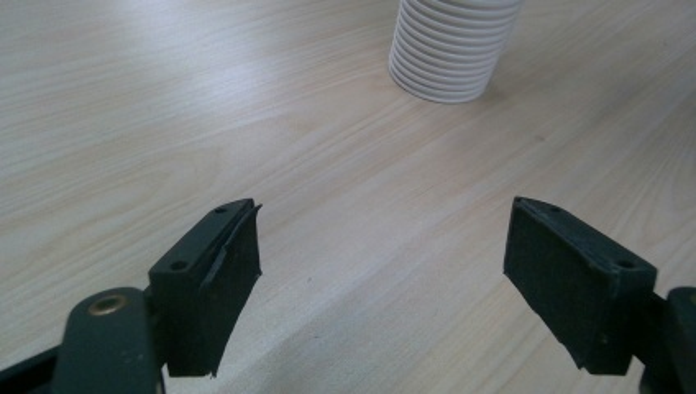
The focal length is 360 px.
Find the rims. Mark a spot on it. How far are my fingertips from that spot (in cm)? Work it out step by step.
Where the fingertips would meet: at (378, 220), depth: about 11.4 cm
Rims: at (447, 50), depth: about 21.3 cm
Forward = object depth - fingertip depth = 21.3 - 11.4 = 9.9 cm
Right of the fingertips: about 5.0 cm
Down from the fingertips: about -9.6 cm
Straight-line distance = sqrt(forward^2 + right^2 + down^2) = sqrt(9.9^2 + 5.0^2 + (-9.6)^2) = 14.7 cm
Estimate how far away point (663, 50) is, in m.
0.32
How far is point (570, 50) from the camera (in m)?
0.31
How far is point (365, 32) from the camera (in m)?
0.29
